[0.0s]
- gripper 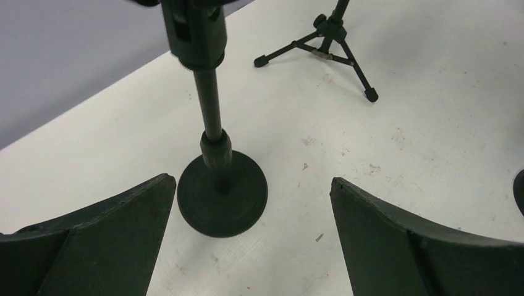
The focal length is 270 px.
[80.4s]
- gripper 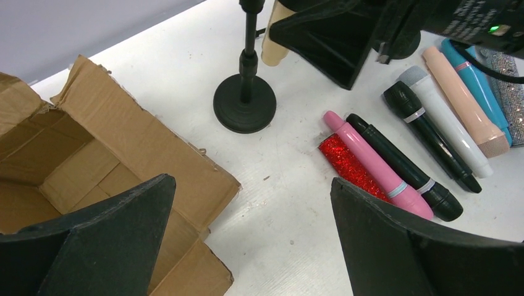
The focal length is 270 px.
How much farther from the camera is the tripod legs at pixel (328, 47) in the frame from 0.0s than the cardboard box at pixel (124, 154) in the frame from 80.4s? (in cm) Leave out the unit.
12.0

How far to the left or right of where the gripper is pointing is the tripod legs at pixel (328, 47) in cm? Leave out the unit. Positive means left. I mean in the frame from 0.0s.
-10.7

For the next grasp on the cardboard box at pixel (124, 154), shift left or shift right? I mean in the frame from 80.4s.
left

